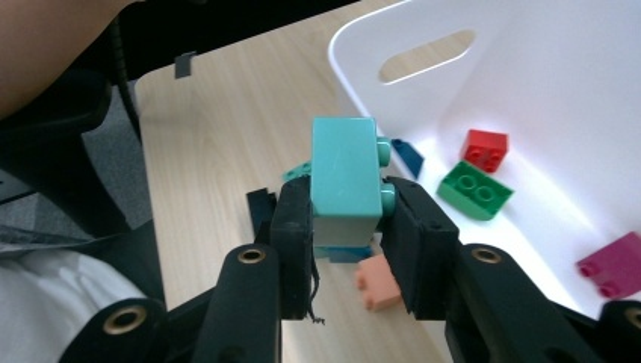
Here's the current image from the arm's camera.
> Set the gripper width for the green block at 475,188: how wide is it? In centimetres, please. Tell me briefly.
Looks like 4.7 cm.
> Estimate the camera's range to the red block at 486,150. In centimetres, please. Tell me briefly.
I'd estimate 27.5 cm.
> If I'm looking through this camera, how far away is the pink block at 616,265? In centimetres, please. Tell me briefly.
It's 22.3 cm away.
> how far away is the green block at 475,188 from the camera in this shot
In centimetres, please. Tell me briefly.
It's 26.9 cm away.
